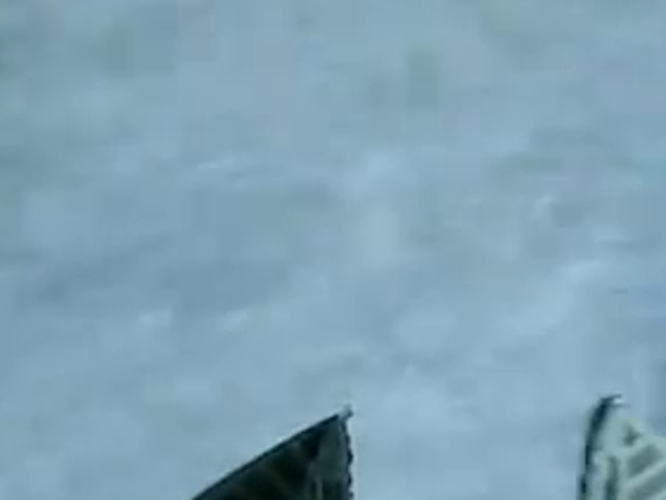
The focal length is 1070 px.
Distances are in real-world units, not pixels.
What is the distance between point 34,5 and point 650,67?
3.77 inches

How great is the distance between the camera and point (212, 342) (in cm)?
19.4

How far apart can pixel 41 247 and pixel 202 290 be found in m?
0.03

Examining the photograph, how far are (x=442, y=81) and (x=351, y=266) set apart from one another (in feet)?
0.12

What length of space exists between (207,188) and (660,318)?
82mm

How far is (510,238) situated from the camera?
182 millimetres

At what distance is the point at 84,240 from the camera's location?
18.6 cm

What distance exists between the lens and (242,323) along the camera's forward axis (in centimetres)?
19.1

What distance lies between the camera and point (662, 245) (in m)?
0.18

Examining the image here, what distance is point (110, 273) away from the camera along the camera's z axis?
0.19 m

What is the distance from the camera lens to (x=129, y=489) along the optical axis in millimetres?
209

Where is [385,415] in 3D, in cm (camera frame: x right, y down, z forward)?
(1.0, 3.1, 19.9)

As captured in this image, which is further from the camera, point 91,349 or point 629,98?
point 91,349

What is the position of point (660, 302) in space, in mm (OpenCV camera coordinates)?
(58, 9, 186)

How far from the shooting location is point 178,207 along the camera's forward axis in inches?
7.18

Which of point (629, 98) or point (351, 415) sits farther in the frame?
point (351, 415)

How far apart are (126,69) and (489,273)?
0.225 feet

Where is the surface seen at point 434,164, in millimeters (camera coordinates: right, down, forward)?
(17, -14, 176)

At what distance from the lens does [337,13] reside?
16.7 cm

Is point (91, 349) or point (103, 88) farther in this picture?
point (91, 349)

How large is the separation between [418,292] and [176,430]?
54 millimetres
